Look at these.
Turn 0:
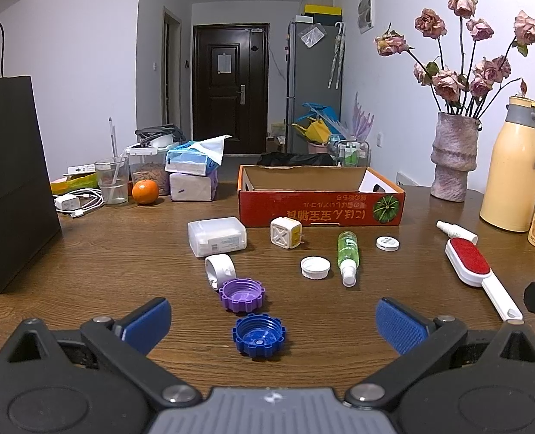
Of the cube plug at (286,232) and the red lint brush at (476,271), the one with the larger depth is the cube plug.
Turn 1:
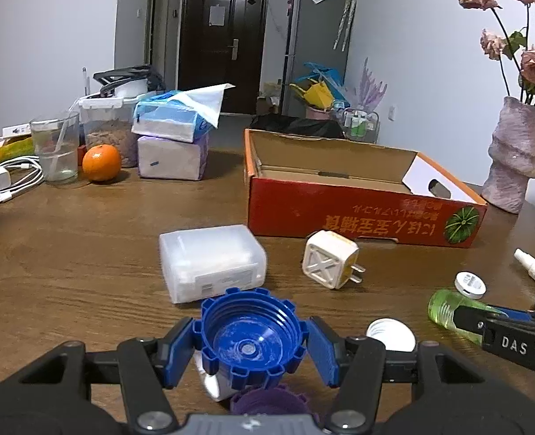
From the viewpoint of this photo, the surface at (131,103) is 47.2 centimetres away.
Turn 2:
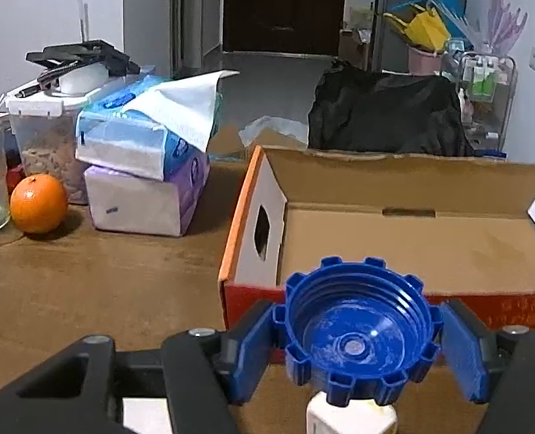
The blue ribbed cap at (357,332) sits 15.2 centimetres from the camera.
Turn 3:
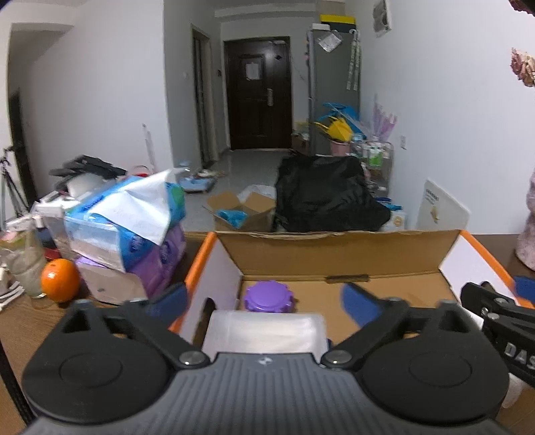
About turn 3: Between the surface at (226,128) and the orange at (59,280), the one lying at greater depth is the surface at (226,128).
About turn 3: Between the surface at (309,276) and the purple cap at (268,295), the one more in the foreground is the purple cap at (268,295).
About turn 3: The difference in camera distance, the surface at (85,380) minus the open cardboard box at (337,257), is -24.8 centimetres.
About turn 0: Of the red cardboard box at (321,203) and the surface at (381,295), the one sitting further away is the red cardboard box at (321,203).
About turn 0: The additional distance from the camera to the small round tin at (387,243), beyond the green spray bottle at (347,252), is 7.0 centimetres.
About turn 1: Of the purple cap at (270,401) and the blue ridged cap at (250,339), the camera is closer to the blue ridged cap.
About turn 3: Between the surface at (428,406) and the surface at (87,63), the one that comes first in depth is the surface at (428,406).
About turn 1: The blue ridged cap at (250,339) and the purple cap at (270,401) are 6.0 centimetres apart.
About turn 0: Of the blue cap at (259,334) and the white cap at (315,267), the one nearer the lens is the blue cap.
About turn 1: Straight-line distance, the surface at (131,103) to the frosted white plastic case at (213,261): 34.7 centimetres.
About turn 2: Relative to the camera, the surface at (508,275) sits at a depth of 40.6 centimetres.
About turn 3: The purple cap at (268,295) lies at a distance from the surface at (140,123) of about 259.8 centimetres.
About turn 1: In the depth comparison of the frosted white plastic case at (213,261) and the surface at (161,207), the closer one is the frosted white plastic case at (213,261).
